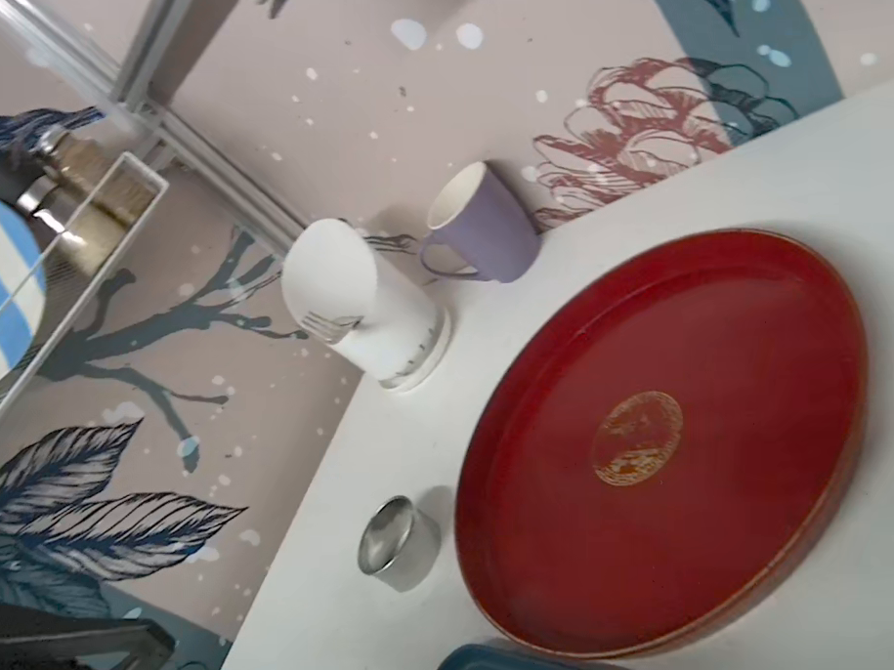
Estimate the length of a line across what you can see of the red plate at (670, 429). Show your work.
Real span: about 29.2 cm
Opposite edges: (492, 622), (838, 276)
Apparent span = sqrt((838 - 492)^2 + (622 - 276)^2) = 489 px
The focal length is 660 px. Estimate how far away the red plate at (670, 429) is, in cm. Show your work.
Depth = focal length * real span / apparent span = 660 * 29.2 / 489 = 39.4 cm
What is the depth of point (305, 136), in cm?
77.5
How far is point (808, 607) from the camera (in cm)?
31.8
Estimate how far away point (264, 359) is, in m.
0.886
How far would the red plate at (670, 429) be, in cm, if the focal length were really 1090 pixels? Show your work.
Depth = focal length * real span / apparent span = 1090 * 29.2 / 489 = 65.1 cm
